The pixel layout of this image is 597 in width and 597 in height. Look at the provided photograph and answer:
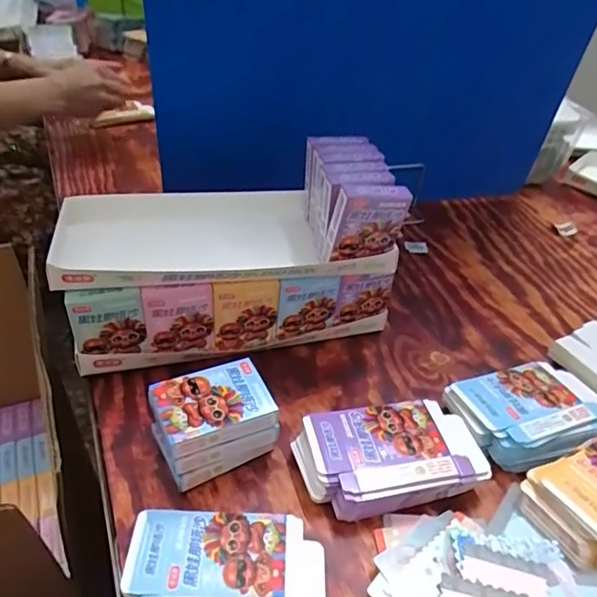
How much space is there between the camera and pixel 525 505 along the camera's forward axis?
0.430 metres

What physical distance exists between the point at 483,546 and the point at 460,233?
50.1 centimetres

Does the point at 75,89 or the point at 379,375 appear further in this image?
the point at 75,89

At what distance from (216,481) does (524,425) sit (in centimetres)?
28.5

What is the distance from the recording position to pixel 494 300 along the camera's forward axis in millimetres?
679

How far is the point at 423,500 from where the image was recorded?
444 mm

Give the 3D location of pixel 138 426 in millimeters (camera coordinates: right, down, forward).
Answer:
(-149, 120, 484)

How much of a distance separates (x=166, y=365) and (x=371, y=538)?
0.264m

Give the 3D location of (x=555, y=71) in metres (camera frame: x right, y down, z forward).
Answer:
(0.369, -0.326, 0.740)

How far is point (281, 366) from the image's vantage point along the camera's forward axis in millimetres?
558

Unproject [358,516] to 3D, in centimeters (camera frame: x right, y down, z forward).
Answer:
(4.9, 17.9, 41.8)

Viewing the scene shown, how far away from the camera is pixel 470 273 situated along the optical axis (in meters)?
0.718

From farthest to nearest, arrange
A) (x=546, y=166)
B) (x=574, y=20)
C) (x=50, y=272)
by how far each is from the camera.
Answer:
(x=546, y=166) > (x=574, y=20) > (x=50, y=272)

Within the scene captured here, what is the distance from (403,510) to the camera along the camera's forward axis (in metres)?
0.437

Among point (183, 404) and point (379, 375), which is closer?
point (183, 404)

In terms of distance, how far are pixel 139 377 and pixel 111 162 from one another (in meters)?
0.475

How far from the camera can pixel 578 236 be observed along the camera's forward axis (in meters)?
0.813

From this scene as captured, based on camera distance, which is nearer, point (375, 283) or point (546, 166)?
point (375, 283)

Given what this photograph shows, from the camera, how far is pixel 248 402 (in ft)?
1.417

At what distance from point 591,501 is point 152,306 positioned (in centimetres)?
41.3

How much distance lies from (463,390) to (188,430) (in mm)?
268

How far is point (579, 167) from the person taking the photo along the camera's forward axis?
1003mm

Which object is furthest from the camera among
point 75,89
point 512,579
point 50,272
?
point 75,89
